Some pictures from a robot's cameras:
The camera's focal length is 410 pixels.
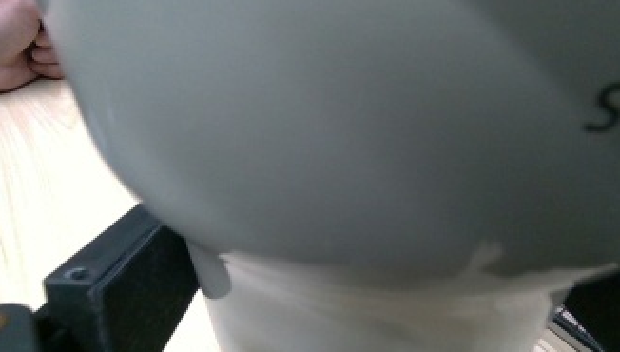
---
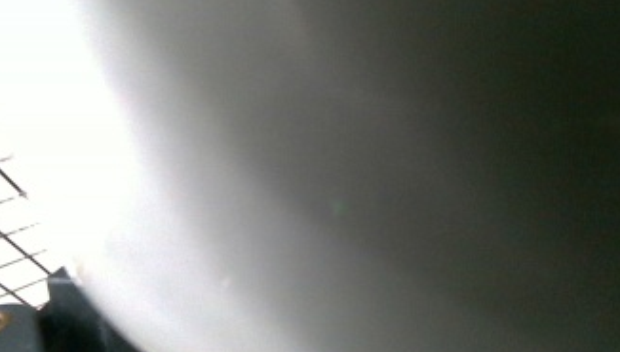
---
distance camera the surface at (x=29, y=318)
69 millimeters
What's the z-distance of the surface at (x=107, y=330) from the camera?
74 millimeters
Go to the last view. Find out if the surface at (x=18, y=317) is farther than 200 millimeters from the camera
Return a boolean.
false
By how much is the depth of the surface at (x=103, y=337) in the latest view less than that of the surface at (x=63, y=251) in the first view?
162 millimeters
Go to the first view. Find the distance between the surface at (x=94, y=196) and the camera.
275 millimeters
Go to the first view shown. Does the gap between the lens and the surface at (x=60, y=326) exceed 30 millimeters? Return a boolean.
true
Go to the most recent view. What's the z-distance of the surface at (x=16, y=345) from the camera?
64 millimeters
